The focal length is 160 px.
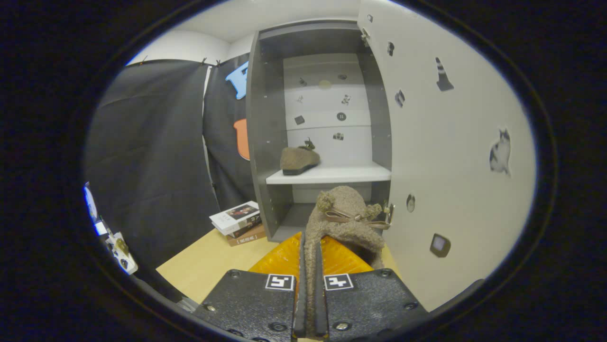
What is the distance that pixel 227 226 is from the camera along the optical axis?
19.22 inches

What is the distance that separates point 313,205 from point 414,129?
1.621ft

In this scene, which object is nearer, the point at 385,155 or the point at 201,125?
the point at 385,155

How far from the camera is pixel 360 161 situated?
601mm

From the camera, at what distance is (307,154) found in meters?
0.454

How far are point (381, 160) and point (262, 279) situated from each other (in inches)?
20.12

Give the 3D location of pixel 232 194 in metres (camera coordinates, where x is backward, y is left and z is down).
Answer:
(-0.972, 0.523, 0.136)

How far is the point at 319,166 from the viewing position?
549 millimetres

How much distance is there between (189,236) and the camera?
0.753 meters

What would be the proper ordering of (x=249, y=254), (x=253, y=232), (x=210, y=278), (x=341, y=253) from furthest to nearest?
(x=253, y=232)
(x=249, y=254)
(x=210, y=278)
(x=341, y=253)

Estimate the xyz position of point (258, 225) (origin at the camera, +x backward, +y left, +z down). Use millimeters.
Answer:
(-611, 214, 235)

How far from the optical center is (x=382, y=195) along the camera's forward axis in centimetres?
45.2

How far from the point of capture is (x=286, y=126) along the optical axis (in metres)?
0.608

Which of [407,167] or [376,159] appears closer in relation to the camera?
[407,167]

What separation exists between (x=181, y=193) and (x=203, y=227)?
32.8cm

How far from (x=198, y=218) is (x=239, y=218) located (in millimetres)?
590

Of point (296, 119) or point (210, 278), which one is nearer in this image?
point (210, 278)

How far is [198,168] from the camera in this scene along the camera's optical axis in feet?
2.877

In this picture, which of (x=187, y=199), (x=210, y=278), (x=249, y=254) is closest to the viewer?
(x=210, y=278)

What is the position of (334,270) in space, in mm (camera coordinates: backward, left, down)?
(-78, -16, 65)

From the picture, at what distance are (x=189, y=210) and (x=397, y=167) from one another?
1137 mm

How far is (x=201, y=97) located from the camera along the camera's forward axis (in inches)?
32.16

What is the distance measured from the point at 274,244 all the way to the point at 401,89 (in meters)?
0.668
